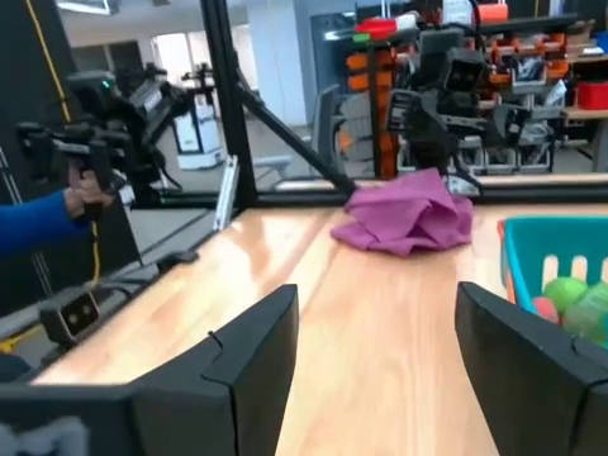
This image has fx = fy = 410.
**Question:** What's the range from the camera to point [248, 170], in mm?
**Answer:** 814 mm

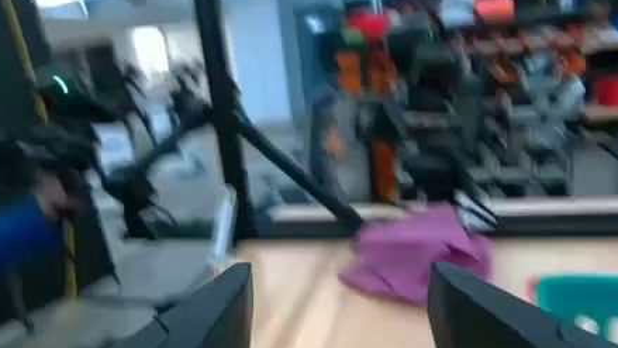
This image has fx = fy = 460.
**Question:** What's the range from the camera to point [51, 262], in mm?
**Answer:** 2404 mm

